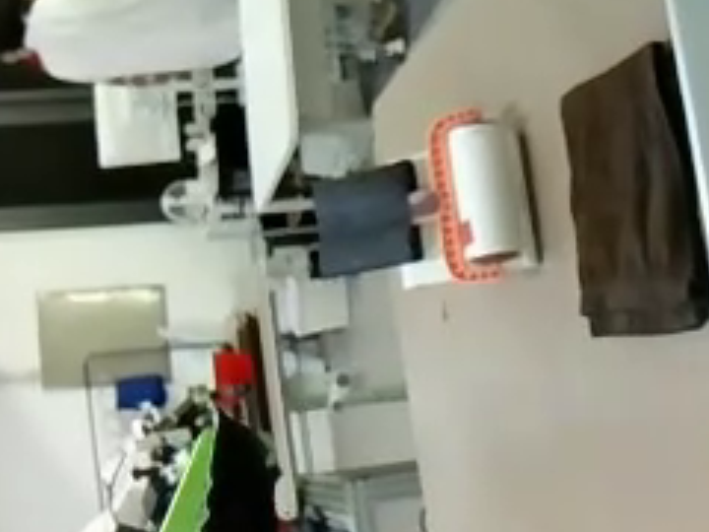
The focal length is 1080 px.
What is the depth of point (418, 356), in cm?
117.3
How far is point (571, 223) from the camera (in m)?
0.77
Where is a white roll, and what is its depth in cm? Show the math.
Pixel: (483, 152)
Edges: (480, 126), (495, 261)
Span in pixels = sqrt((495 - 480)^2 + (261 - 126)^2) = 136 px
True span: about 10.4 cm
Depth = focal length * true span / span in pixels = 1080 * 10.4 / 136 = 82.6 cm
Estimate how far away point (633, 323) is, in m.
0.65
